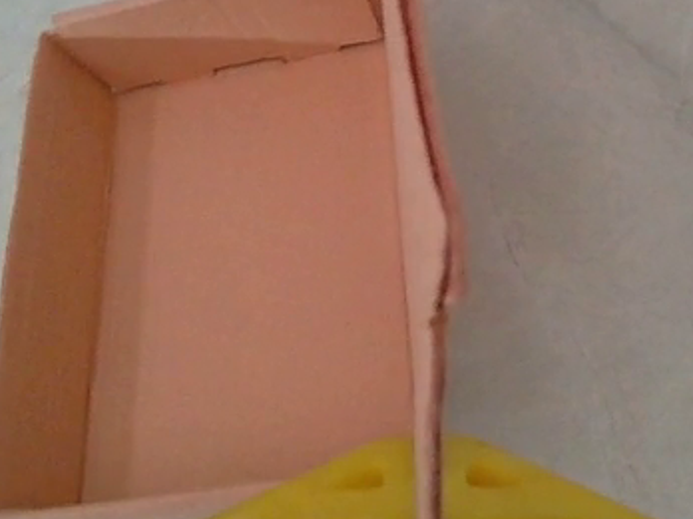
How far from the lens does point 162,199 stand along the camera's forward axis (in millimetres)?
259

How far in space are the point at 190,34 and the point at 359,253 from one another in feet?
0.29

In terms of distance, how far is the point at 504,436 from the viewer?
0.728ft

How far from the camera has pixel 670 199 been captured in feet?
0.74

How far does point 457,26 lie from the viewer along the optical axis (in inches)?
10.06

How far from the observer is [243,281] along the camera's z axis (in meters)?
0.24

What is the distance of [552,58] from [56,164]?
0.522 ft

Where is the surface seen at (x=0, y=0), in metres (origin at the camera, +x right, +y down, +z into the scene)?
(-0.133, -0.100, 0.305)

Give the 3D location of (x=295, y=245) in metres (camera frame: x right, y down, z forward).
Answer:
(-0.015, -0.005, 0.244)

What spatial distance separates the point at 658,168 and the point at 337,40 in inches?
4.34

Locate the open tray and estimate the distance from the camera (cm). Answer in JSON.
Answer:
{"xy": [235, 267], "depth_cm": 24.6}

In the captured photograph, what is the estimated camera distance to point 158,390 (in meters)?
0.24

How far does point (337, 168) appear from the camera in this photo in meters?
0.25

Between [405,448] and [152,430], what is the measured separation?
6.48 inches

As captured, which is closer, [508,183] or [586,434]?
[586,434]

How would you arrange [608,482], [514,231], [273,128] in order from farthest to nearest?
[273,128], [514,231], [608,482]

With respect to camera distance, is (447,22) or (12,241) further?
(447,22)

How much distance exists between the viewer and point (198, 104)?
10.44 inches
